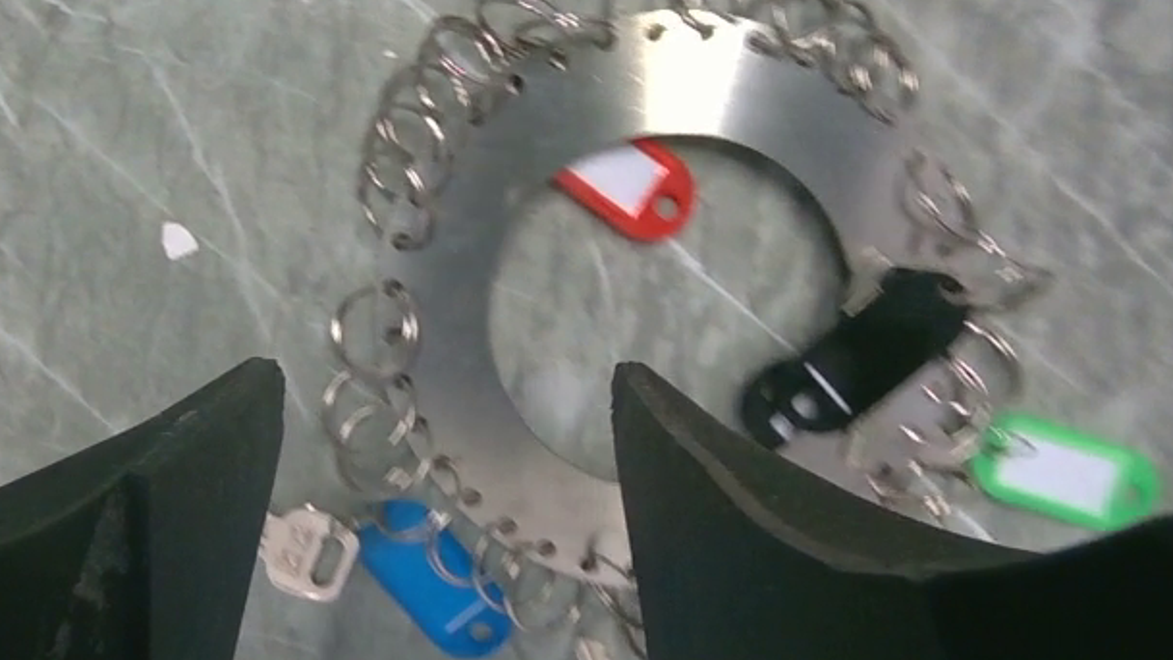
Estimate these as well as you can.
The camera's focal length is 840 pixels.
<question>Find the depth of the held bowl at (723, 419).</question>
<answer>I can't find the held bowl in this picture.</answer>
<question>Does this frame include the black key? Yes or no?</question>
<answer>yes</answer>
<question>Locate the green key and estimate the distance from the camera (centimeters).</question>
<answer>(1063, 473), 20.8 centimeters</answer>
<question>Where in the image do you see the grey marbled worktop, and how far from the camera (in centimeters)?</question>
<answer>(85, 31), 20.0 centimeters</answer>
